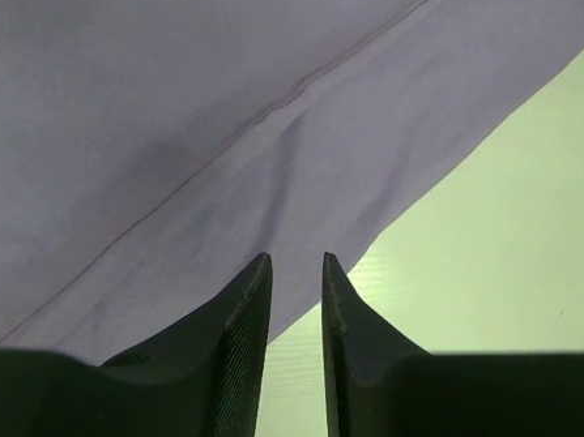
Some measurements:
<question>How far back from the lens is the cloth located at column 225, row 58? Reply in plain English.</question>
<answer>23.0 cm or so.</answer>
